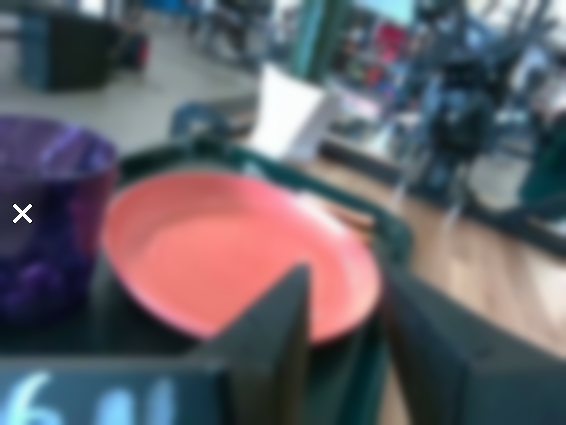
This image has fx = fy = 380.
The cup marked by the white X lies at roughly 199 millimeters from the camera.
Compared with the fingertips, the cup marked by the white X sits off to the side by 164 millimeters to the left.
